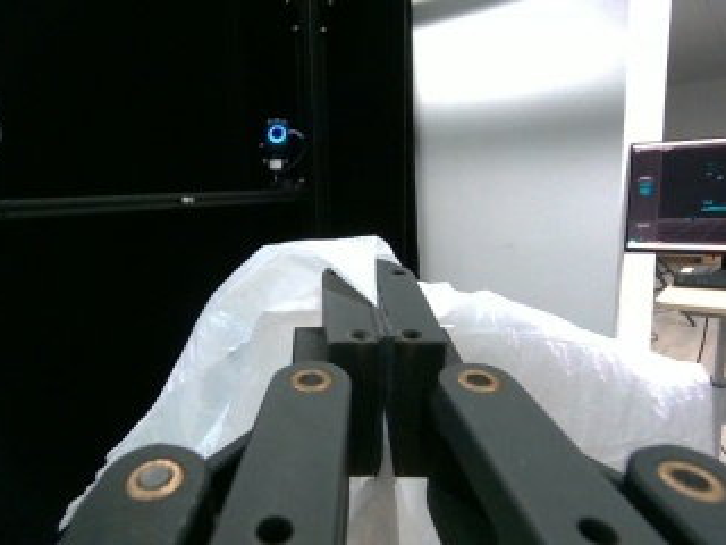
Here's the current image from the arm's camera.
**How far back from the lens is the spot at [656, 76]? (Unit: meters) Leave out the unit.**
1.782

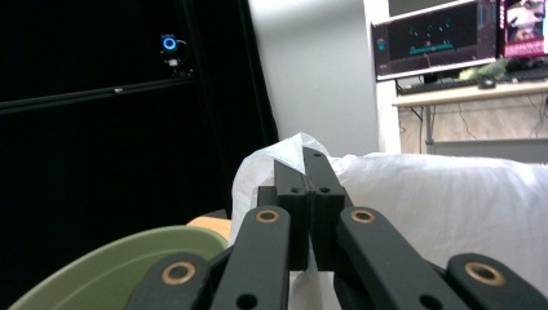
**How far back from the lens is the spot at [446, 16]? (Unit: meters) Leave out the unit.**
1.463

